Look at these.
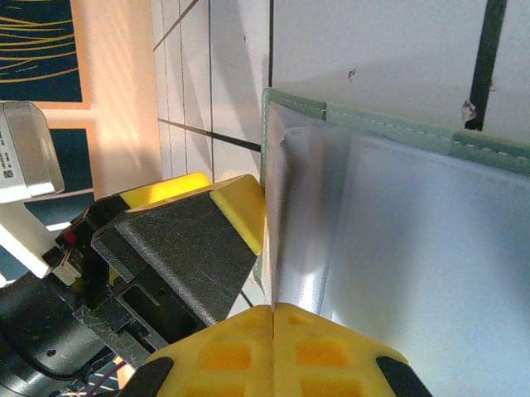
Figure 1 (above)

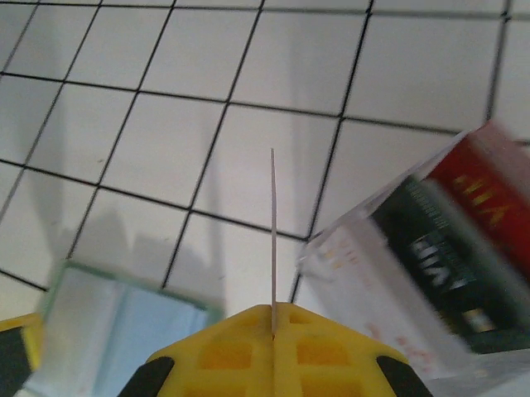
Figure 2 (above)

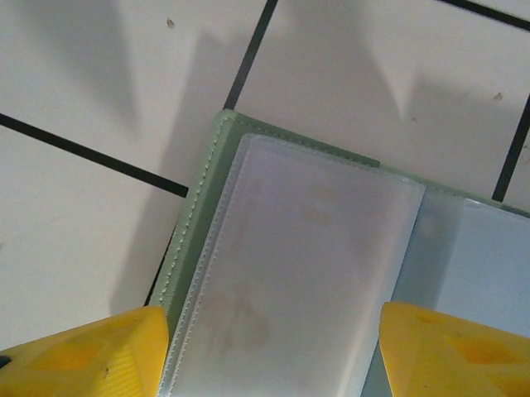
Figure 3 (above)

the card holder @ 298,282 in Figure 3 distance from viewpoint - 11.4 cm.
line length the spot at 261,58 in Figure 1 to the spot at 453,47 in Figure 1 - 10.3 cm.
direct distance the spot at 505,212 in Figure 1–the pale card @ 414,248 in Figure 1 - 2.4 cm.
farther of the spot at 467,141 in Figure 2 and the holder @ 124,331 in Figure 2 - The holder @ 124,331 in Figure 2.
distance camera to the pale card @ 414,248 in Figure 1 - 8.1 cm.
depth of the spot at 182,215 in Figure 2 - 26.7 cm.
